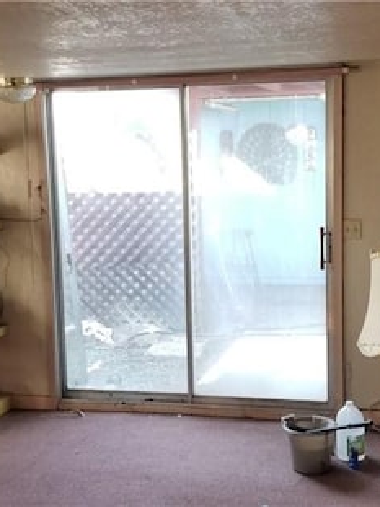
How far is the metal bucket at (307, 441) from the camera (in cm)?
356.2
